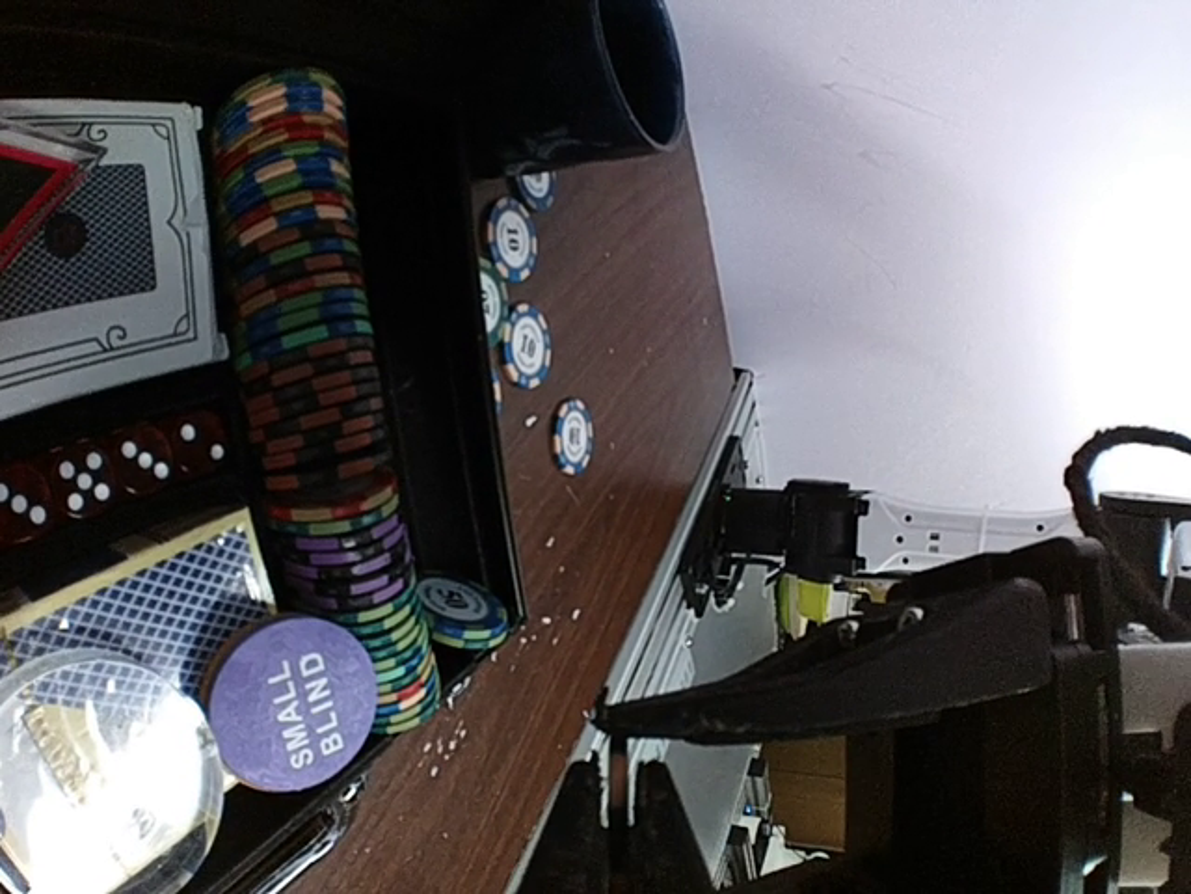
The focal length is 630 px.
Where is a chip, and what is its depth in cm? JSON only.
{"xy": [527, 352], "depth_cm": 29.2}
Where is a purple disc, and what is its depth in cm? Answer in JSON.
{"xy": [291, 703], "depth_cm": 12.9}
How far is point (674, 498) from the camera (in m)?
0.497
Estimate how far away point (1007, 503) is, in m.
0.685
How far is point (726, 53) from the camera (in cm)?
50.1
